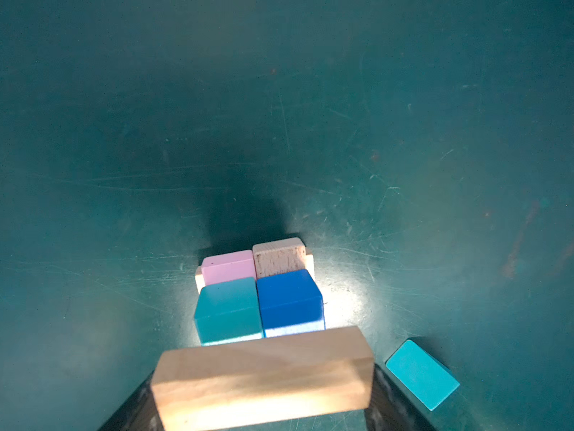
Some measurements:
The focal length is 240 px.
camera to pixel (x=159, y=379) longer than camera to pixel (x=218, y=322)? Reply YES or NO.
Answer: NO.
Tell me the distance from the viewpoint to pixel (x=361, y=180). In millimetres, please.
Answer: Pixel (x=361, y=180) sits about 167 mm away.
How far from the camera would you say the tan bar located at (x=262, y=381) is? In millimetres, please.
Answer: Roughly 74 mm from the viewpoint.
